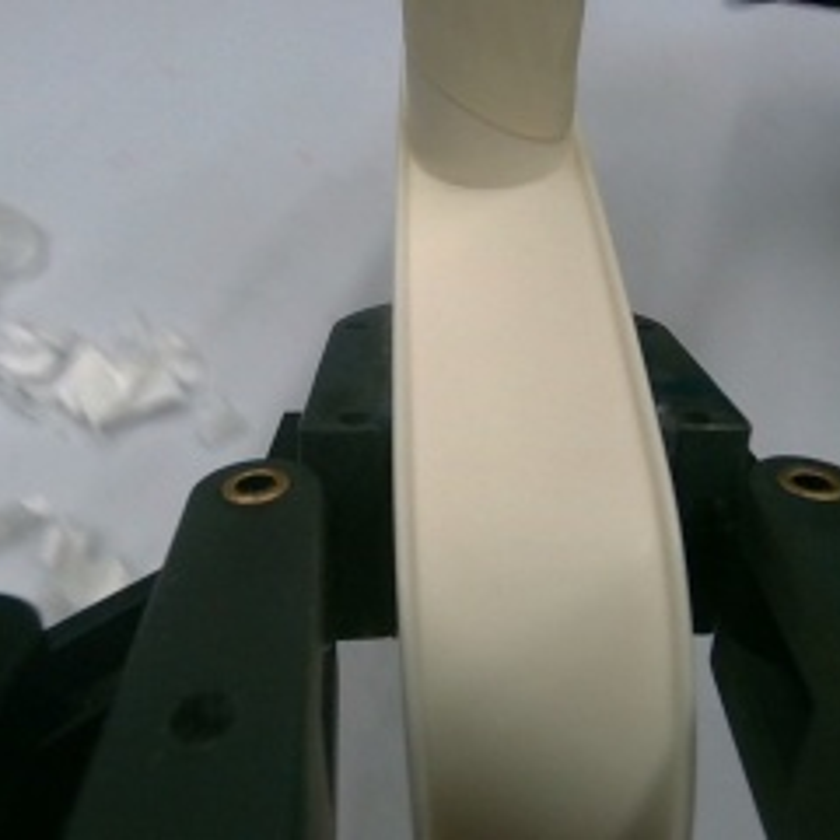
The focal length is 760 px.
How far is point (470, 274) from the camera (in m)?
0.090
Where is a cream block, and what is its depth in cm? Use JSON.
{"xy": [537, 579], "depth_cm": 7.1}
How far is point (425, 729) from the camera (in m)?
0.067
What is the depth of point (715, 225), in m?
0.306
